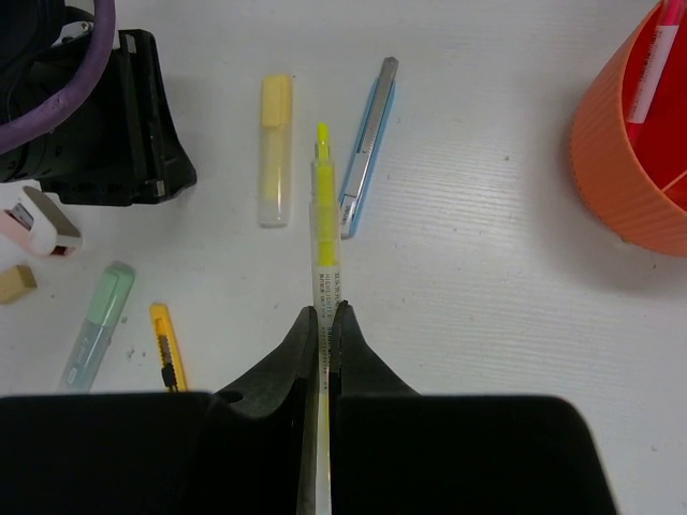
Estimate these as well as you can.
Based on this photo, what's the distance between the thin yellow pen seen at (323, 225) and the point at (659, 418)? roughly 285 mm
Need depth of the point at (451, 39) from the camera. It's 323 mm away.
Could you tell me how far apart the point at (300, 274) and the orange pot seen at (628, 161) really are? 218 mm or so.
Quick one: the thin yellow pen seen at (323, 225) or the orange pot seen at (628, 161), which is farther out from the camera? The farther one is the orange pot.
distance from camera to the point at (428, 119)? It's about 320 mm away.
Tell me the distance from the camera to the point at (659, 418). Approximately 280 mm.
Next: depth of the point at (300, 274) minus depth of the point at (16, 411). About 291 mm further away.
